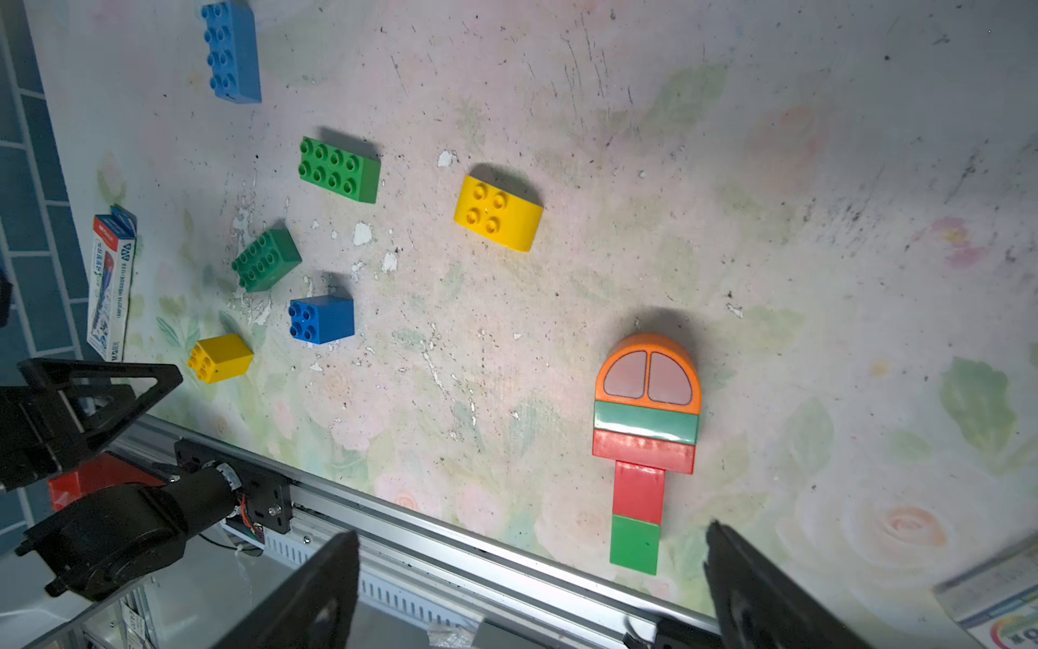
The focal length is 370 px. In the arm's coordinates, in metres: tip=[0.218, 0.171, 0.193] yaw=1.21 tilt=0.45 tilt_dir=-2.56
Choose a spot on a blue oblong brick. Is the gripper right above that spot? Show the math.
Blue oblong brick: at (229, 50)
Spot straight below the gripper: (613, 373)
Gap right in the picture ≈ -0.336 m
Gap up in the picture ≈ 0.227 m
Picture right, in the arm's axes = (cos(yaw), sin(yaw)) = (cos(1.21), sin(1.21)) = (0.353, 0.936)
Picture up, in the arm's axes = (-sin(yaw), cos(yaw)) = (-0.936, 0.353)
Move = gap right × picture right + gap up × picture up = -0.336 × (0.353, 0.936) + 0.227 × (-0.936, 0.353) = (-0.331, -0.234) m
New position = tip + move = (0.218, 0.171) + (-0.331, -0.234) = (-0.113, -0.063) m
Distance to move = √((-0.331)² + (-0.234)²) = 0.405 m
Lined up (within 0.02 m)? 0.405 ≥ 0.02, so no
